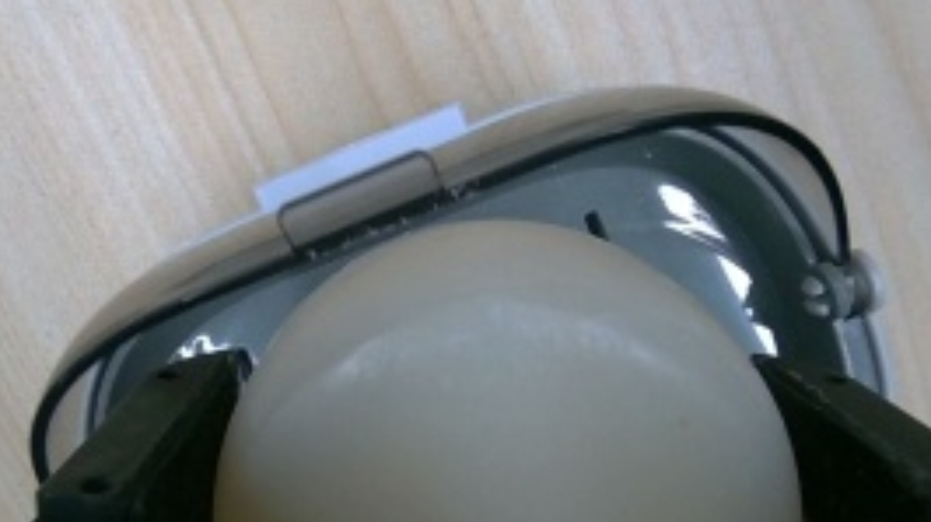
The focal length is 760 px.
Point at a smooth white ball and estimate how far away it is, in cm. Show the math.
Pixel: (509, 488)
Edge pixels: (218, 497), (796, 497)
Size in the image = 796 − 218 = 578 px
Actual size ≈ 6.1 cm
Depth = focal length × actual size ÷ size in the image = 760 × 6.1 ÷ 578 = 8.0 cm
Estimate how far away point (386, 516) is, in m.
0.076
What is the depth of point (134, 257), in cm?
15.8
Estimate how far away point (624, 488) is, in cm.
7.5
